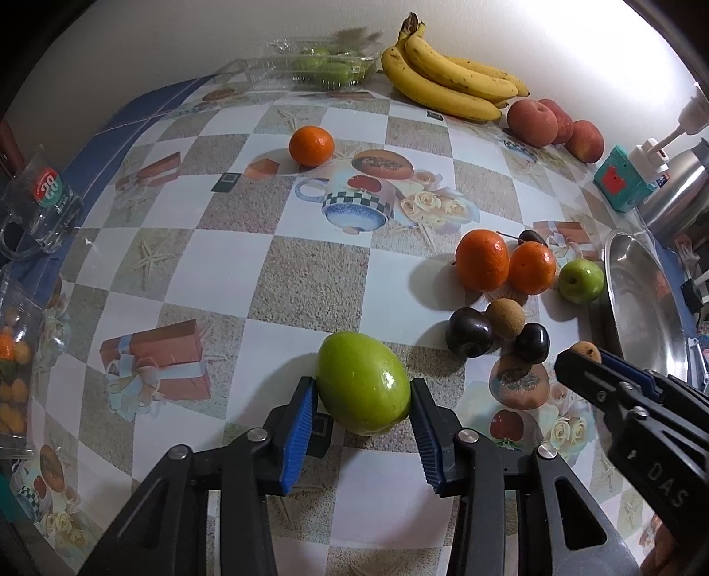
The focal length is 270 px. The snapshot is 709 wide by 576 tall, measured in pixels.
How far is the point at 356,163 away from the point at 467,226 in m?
0.11

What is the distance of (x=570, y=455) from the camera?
0.435ft

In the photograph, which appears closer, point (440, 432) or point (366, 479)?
point (440, 432)

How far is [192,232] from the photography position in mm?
171

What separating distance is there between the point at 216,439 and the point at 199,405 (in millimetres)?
22

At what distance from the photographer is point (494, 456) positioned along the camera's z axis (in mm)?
67

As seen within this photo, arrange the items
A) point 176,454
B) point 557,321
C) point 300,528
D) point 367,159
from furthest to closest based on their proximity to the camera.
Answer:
point 367,159 > point 557,321 > point 300,528 > point 176,454

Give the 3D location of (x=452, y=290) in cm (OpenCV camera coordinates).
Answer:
(6.1, -1.4, 17.1)

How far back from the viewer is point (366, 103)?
9.80 inches

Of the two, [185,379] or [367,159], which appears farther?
[367,159]

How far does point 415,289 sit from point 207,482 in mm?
150

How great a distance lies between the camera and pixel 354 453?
0.427 ft

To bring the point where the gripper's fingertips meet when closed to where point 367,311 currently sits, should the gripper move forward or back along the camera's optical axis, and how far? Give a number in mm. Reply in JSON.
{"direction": "forward", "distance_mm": 30}

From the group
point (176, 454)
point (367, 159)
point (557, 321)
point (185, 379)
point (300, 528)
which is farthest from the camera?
point (367, 159)

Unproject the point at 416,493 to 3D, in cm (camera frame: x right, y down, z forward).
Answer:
(3.1, 10.0, 12.3)

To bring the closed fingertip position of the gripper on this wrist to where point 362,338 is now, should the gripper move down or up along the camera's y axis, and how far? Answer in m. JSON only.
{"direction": "up", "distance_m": 0.023}

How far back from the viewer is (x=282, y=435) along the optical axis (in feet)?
0.26

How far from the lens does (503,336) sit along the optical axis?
151 millimetres

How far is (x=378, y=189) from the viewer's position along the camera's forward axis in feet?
0.65

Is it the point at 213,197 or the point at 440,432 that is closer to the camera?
the point at 440,432

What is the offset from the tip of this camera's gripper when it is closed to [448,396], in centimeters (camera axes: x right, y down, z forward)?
(5.2, 1.4, 1.5)

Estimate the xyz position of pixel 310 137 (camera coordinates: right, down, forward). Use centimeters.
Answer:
(-3.7, -13.5, 17.7)

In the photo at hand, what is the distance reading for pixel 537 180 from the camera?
231 mm

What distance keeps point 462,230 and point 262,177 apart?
165 millimetres

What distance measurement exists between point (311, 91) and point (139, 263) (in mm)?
287

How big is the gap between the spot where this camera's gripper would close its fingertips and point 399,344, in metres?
0.04

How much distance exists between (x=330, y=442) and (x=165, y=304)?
13.8 centimetres
